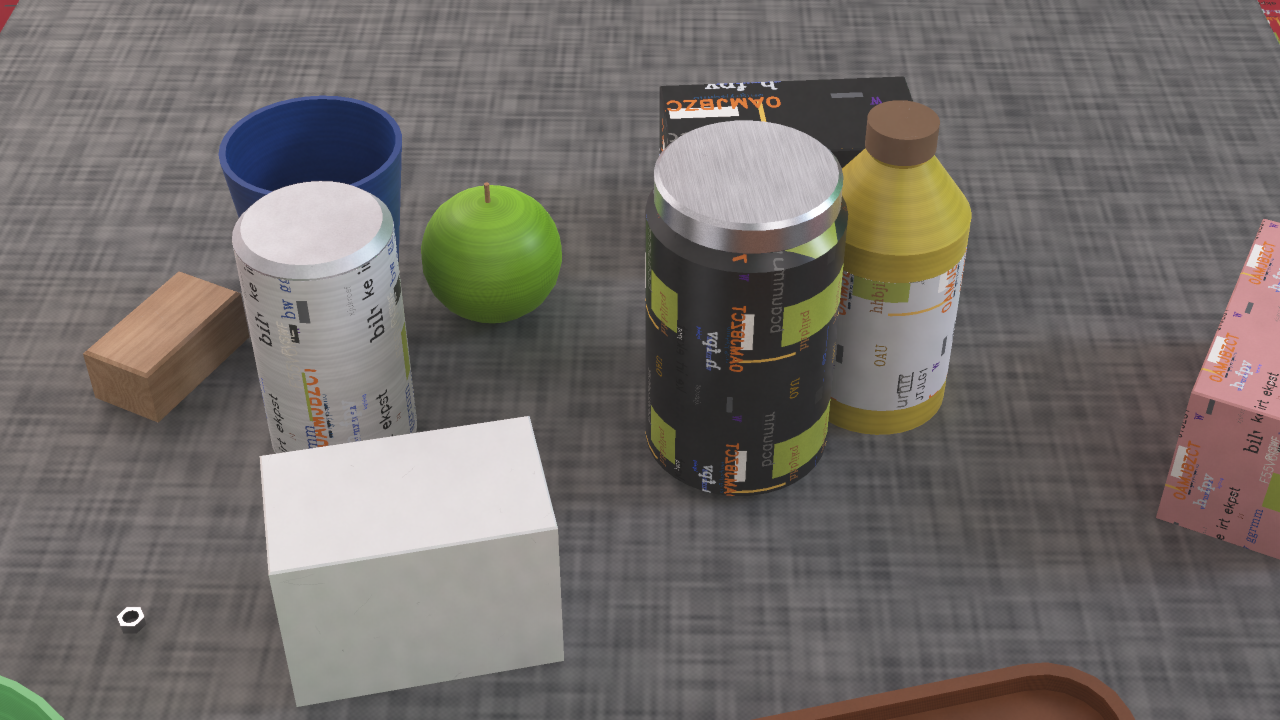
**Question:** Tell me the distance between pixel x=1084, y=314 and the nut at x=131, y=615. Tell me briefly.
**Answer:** ~47.2 centimeters

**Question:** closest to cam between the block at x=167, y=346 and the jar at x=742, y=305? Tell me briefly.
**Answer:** The jar, by the look of it.

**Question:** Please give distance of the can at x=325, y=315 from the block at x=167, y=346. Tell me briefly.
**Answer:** 12.8 centimeters

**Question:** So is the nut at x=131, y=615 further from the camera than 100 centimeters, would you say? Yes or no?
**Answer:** No

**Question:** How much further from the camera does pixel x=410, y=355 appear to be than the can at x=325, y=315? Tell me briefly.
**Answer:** About 13.2 centimeters further away.

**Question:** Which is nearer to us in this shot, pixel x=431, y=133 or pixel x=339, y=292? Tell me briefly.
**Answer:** Should be pixel x=339, y=292.

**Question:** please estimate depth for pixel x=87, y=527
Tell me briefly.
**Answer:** 74.3 centimeters.

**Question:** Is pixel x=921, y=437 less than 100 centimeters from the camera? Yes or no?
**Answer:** Yes

